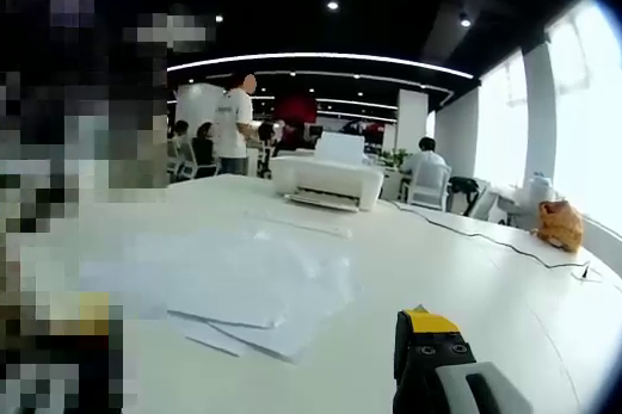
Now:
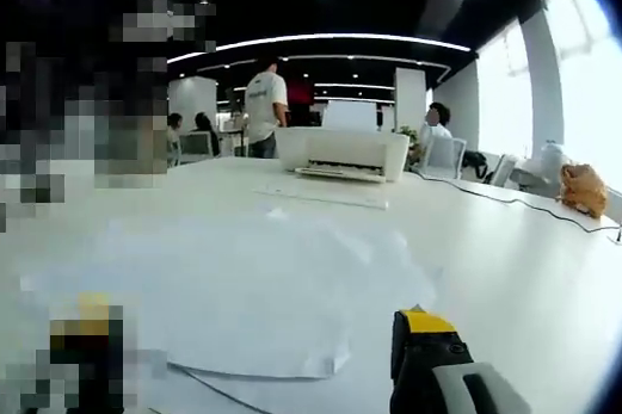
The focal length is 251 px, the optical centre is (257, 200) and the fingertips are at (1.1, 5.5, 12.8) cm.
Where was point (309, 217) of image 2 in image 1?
[284, 241]
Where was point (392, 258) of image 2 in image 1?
[332, 277]
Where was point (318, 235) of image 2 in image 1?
[286, 254]
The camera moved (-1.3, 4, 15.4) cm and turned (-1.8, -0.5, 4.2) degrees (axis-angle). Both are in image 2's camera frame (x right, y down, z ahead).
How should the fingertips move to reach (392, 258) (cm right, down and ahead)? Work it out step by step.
In image 1: (332, 277)
Lens distortion: too large to triangulate
Depth by eye ≈ 24.8 cm
Right of the camera ≈ 15.1 cm
Down from the camera ≈ 6.5 cm
From the fingertips = (right, down, depth) − fingertips = (15.1, 6.5, 24.8) − (1.1, 5.5, 12.8) = (14.0, 1.0, 12.0) cm
Between the fingers? no
